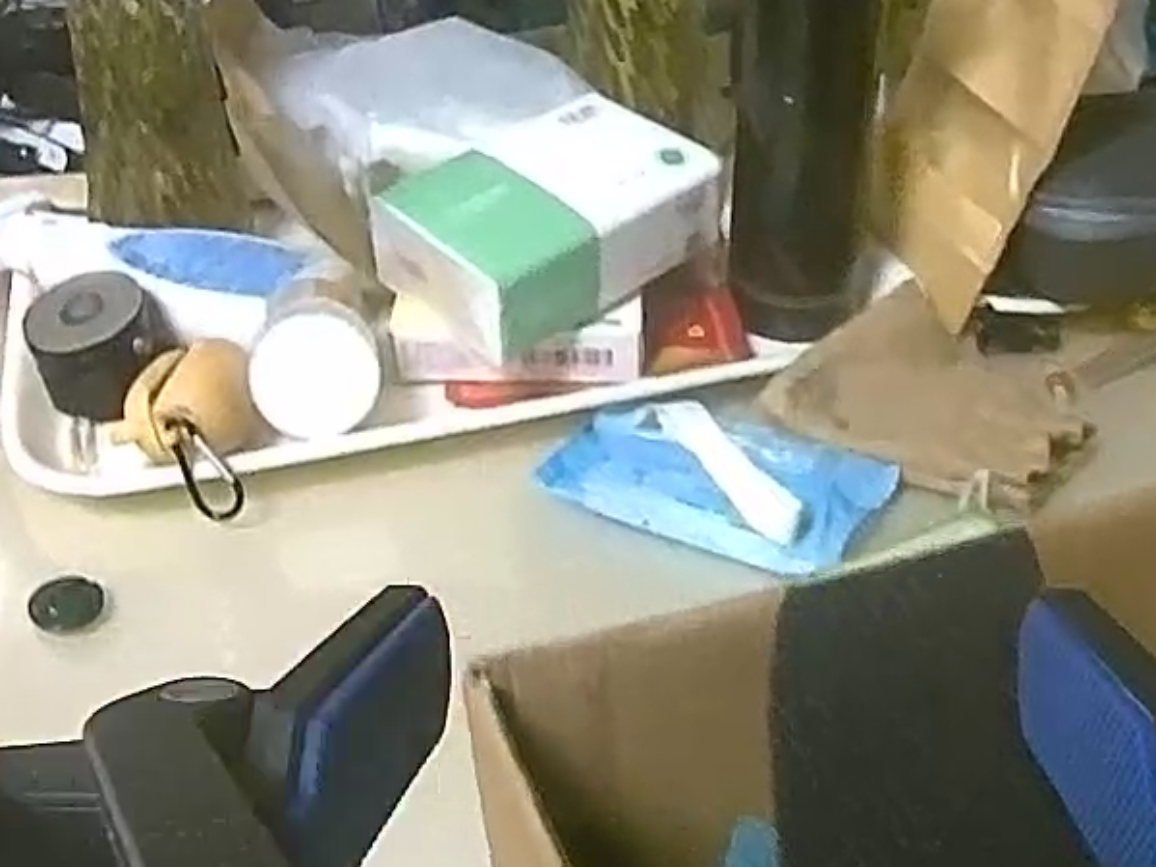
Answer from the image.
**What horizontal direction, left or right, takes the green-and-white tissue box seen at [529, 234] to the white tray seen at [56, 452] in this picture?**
Left.

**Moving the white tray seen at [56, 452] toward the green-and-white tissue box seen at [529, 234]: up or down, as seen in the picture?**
Up.

